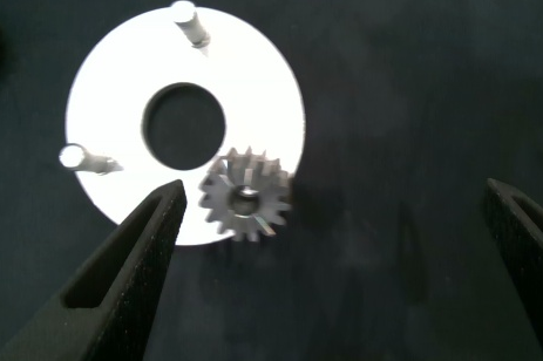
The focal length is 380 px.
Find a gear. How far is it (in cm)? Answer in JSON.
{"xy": [244, 185], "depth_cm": 17.1}
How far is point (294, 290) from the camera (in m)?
0.23
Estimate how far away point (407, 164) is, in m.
0.22
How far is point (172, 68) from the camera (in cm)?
21.8
